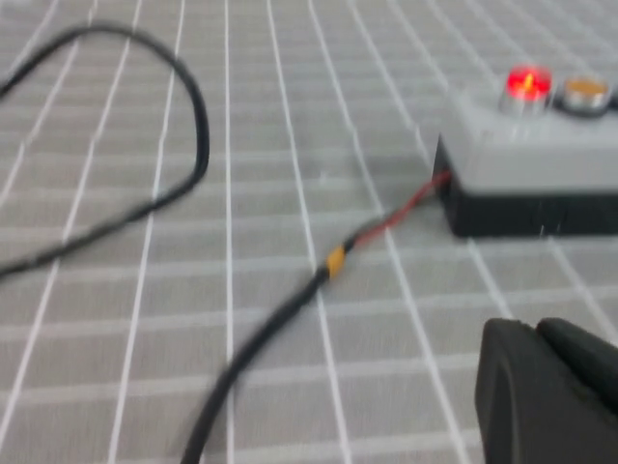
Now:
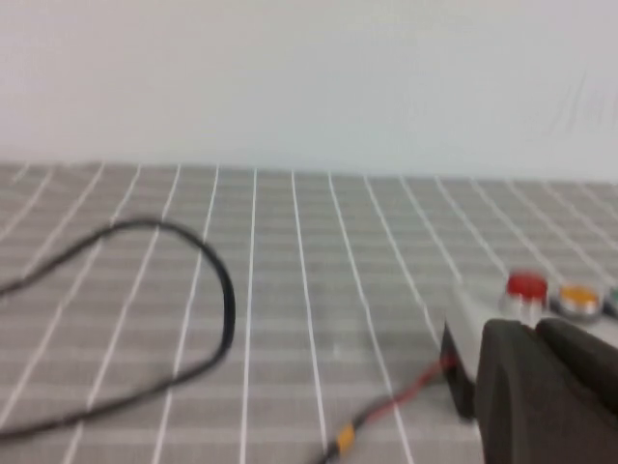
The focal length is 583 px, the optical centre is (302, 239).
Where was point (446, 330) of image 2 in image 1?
[440, 143]
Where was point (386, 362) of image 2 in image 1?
[376, 188]
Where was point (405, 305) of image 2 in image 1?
[395, 130]
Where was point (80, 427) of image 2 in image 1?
[56, 265]
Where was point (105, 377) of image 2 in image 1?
[77, 215]
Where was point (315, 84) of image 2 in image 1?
out of view
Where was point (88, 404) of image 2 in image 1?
[61, 242]
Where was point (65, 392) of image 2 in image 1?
[35, 232]
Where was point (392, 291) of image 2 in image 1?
[381, 116]
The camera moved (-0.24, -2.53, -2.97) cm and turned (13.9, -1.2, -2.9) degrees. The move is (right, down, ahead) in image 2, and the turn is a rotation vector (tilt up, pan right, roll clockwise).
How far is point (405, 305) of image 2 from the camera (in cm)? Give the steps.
Same point in image 1: (395, 130)
Lens distortion: small
Without the rotation = (395, 130) rotated by (-13.9, 1.2, 2.9) degrees = (408, 278)
Disparity in y = 278 - 305 = -27 px
Pixels from centre = 278 - 239 = 39 px
Depth = (focal length · move down - pixels from centre · move ahead) / disparity = (583 · (-2.53) - 39 · (-2.97)) / (-27) = (-1474.99 - (-115.83)) / (-27) = -1359.16 / (-27) = 50.3 cm
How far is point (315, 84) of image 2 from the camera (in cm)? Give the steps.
Same point in image 1: out of view, so can't triangulate
Estimated depth ≈ 71.9 cm
